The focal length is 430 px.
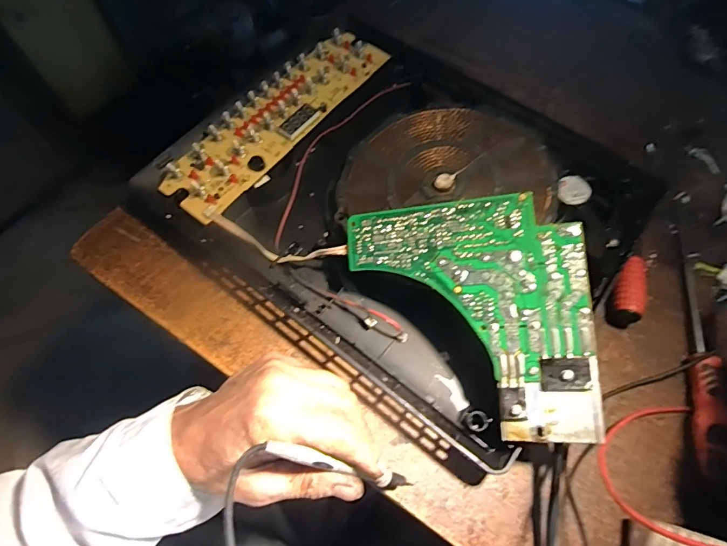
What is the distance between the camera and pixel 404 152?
38.6 cm

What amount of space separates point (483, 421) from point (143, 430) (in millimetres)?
236

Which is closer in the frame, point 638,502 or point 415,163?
point 638,502

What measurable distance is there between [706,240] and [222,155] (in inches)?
17.75

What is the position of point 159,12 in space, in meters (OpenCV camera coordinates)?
(-0.732, -0.935, 1.534)

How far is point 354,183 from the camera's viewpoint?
381mm

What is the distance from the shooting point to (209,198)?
37.2cm

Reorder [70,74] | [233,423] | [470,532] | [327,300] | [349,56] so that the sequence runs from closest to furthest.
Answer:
[233,423]
[470,532]
[327,300]
[349,56]
[70,74]

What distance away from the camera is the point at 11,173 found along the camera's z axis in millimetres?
1282

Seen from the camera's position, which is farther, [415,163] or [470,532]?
[415,163]

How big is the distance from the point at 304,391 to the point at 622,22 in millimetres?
566

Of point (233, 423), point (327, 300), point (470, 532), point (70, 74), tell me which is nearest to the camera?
point (233, 423)

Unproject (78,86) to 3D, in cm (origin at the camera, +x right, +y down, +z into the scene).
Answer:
(-85.2, -55.8, 127.6)

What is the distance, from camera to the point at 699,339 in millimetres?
344

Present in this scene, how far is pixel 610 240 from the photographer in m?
0.360

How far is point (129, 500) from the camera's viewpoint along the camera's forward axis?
289mm

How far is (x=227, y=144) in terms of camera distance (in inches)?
15.59

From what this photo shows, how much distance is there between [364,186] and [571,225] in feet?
0.566

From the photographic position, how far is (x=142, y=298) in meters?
0.355

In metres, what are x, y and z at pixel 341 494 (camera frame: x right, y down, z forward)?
(-0.013, 0.135, 0.260)

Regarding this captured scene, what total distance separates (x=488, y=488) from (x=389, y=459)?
0.072 meters

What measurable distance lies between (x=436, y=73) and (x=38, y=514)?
49.8cm
